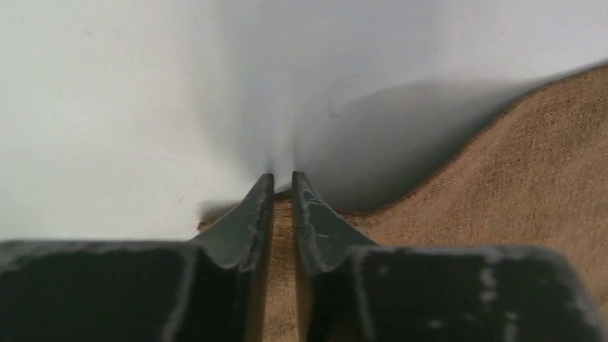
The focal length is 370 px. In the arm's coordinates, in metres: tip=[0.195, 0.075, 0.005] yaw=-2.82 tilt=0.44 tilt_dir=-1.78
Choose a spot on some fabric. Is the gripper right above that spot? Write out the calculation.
Fabric: pixel (545, 183)
Going straight down, the gripper lands at: (281, 179)
Gap right in the picture ≈ 0.133 m
Gap up in the picture ≈ -0.022 m
Picture right, in the arm's axes = (cos(yaw), sin(yaw)) = (cos(-2.82), sin(-2.82)) = (-0.949, -0.316)
Picture up, in the arm's axes = (-sin(yaw), cos(yaw)) = (0.316, -0.949)
Move = gap right × picture right + gap up × picture up = 0.133 × (-0.949, -0.316) + (-0.022) × (0.316, -0.949) = (-0.133, -0.021) m
New position = tip + move = (0.195, 0.075) + (-0.133, -0.021) = (0.062, 0.054) m
Distance to move = √((-0.133)² + (-0.021)²) = 0.135 m
Lined up (within 0.02 m)? 0.135 ≥ 0.02, so no
